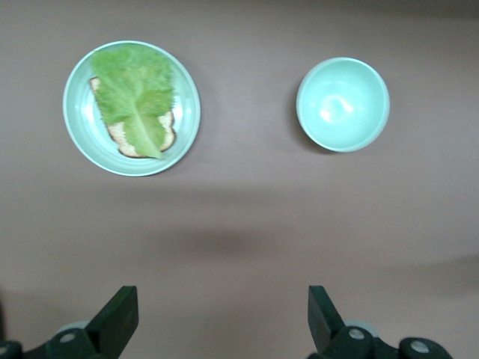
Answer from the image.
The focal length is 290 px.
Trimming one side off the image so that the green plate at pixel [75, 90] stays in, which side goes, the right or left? right
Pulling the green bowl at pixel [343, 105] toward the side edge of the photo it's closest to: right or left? right
